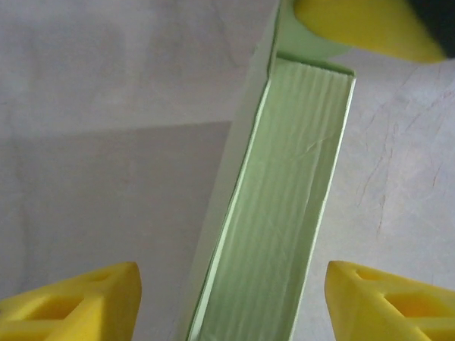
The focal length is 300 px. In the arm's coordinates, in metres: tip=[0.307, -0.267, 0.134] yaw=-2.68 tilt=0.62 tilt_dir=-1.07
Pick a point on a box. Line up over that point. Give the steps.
Box: pixel (287, 210)
Where the gripper would land: (233, 270)
Error right in the picture ≈ 0.021 m
Error up in the picture ≈ 0.021 m
Picture right, in the arm's axes = (cos(yaw), sin(yaw)) = (cos(-2.68), sin(-2.68)) = (-0.895, -0.445)
Picture up, in the arm's axes = (-sin(yaw), cos(yaw)) = (0.445, -0.895)
Move = error right · picture right + error up · picture up = 0.021 · (-0.895, -0.445) + 0.021 · (0.445, -0.895) = (-0.009, -0.028) m
Target = tip + move = (0.307, -0.267) + (-0.009, -0.028) = (0.298, -0.295) m
Length of the move = √((-0.009)² + (-0.028)²) = 0.029 m
Already lined up (within 0.02 m)? 0.029 ≥ 0.02, so no
